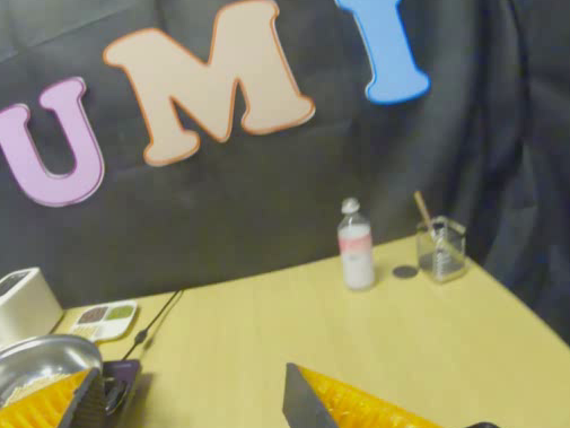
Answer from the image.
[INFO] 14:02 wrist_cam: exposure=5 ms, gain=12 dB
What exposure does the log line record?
5 ms

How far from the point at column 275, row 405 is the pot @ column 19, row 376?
around 42.5 centimetres

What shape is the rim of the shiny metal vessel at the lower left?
Its rim is round.

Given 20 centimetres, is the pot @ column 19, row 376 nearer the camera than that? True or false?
false

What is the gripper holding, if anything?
The gripper isn't holding anything.

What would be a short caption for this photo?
Tabletop beneath big colourful letters

